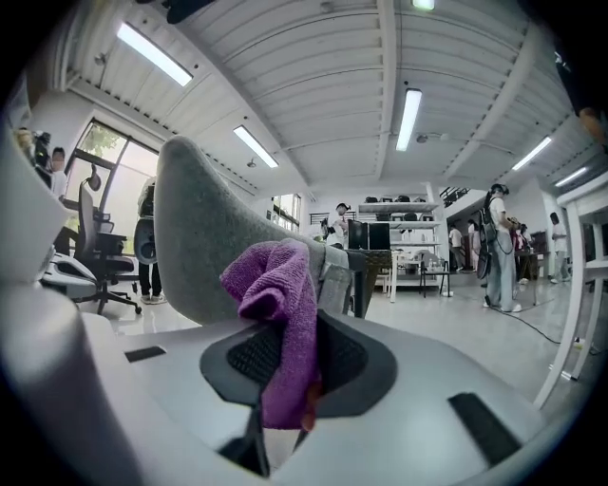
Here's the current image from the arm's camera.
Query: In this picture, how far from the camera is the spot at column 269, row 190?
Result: roughly 4642 millimetres
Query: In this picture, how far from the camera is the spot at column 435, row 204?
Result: roughly 2498 millimetres
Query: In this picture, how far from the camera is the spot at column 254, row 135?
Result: roughly 2407 millimetres
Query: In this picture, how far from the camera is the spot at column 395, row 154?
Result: roughly 2622 millimetres
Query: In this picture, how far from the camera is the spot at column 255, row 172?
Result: roughly 3767 millimetres
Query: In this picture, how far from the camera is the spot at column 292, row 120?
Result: roughly 2087 millimetres
